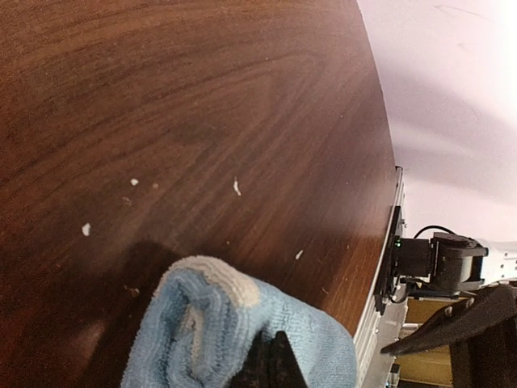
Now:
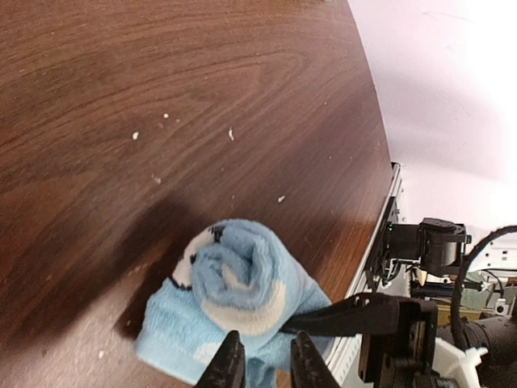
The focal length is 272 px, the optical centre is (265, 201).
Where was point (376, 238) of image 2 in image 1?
[385, 256]
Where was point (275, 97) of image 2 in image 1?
[289, 119]
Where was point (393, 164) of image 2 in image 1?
[396, 168]
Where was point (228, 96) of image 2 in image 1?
[230, 129]
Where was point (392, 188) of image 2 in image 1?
[396, 196]
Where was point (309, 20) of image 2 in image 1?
[321, 12]
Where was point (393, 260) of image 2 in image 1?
[400, 278]
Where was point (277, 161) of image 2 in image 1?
[294, 207]
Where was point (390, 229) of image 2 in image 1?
[398, 244]
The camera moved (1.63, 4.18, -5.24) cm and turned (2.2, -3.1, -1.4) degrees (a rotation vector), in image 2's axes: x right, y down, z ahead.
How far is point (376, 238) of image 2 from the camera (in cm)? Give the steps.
Same point in image 1: (385, 256)
Lens distortion: too large to triangulate
Depth ≈ 41.7 cm
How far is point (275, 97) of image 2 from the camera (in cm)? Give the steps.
Same point in image 1: (289, 119)
Lens distortion: too large to triangulate
Depth ≈ 20.8 cm
